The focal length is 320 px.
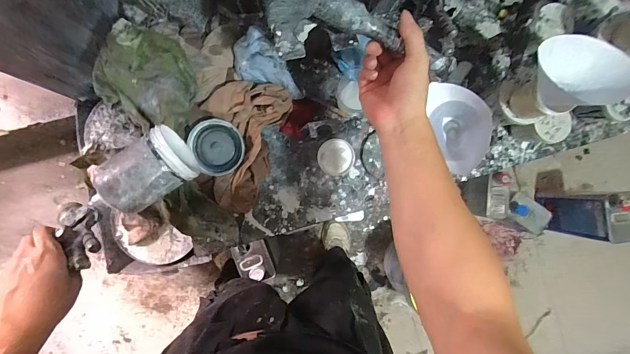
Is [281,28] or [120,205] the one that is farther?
[120,205]

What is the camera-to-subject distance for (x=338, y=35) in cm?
39.2

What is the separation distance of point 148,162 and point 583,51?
0.618m

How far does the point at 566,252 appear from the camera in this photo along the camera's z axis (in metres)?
1.370

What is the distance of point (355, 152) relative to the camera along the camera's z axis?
612 millimetres

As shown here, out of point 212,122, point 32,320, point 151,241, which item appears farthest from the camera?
point 151,241

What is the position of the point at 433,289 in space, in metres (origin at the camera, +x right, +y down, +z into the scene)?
(0.120, 0.114, 0.321)

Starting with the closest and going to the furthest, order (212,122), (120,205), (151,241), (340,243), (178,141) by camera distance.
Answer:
(120,205) → (178,141) → (212,122) → (151,241) → (340,243)

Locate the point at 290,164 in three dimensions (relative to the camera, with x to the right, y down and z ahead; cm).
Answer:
(-4.8, -2.5, 61.2)

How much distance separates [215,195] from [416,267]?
0.373 m

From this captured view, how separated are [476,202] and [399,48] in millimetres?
999

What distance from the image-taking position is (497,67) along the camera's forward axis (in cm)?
61.5

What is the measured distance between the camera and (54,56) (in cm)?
73.4

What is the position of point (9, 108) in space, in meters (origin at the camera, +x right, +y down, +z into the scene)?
(-1.034, -0.232, 1.073)

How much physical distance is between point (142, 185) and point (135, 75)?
223 millimetres

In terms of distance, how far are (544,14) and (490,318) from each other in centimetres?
55.5

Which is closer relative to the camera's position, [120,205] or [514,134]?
[120,205]

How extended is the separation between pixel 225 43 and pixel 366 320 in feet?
1.779

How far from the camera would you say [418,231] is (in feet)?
1.119

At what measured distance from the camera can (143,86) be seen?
0.547 metres

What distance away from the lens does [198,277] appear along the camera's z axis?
1234 millimetres

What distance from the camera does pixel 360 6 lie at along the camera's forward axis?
1.155 feet

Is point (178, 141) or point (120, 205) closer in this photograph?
point (120, 205)
